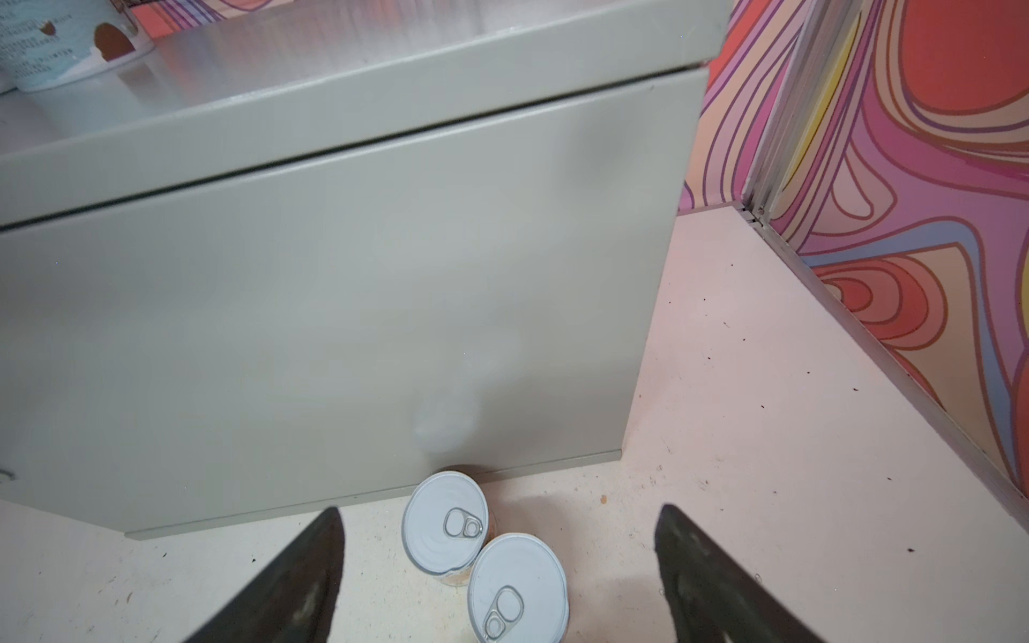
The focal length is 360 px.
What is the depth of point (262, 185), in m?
0.137
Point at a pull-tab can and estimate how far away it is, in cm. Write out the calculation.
Position in the image: (448, 525)
Opposite edges: (408, 502), (483, 545)
Apparent size = sqrt((483 - 408)^2 + (545 - 502)^2) = 86 px
Physical size ≈ 7.3 cm
Distance = focal length * physical size / apparent size = 360 * 7.3 / 86 = 30.6 cm
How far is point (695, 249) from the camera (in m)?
0.533
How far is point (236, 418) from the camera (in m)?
0.249
